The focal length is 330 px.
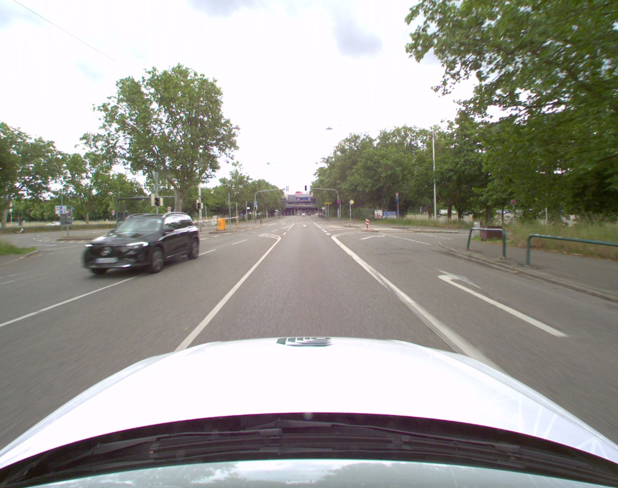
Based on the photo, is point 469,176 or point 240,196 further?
point 240,196

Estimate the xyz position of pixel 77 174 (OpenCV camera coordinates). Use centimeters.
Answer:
(-3793, -1124, 5215)

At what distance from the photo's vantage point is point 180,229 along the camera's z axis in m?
10.4

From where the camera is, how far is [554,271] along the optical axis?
8246 millimetres

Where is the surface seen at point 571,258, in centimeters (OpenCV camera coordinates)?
(768, 39, 1005)

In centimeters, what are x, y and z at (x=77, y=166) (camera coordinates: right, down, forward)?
(-3771, -1234, 5162)

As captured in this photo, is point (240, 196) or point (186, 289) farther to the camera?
point (240, 196)

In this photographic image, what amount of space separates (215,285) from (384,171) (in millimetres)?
41021

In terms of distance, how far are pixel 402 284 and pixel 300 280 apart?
7.21 feet

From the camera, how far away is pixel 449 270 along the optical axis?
28.9 feet

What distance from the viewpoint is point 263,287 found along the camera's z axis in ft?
23.2

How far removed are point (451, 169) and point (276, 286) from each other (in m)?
34.8

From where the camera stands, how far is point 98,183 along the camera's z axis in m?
53.1

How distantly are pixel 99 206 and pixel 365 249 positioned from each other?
61272 millimetres

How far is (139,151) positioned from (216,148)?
374 inches

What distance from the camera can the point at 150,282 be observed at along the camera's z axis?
786 centimetres

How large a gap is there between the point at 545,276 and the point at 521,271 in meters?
0.94

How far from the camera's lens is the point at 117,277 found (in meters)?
8.65

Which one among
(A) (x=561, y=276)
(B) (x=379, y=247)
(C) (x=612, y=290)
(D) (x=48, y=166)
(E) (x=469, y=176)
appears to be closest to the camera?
(C) (x=612, y=290)

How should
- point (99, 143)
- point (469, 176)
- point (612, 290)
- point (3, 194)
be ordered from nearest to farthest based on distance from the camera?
point (612, 290), point (3, 194), point (99, 143), point (469, 176)

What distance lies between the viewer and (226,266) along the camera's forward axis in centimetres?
983

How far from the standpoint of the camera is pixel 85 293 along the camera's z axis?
22.6 ft

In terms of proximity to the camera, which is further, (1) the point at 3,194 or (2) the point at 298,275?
(1) the point at 3,194
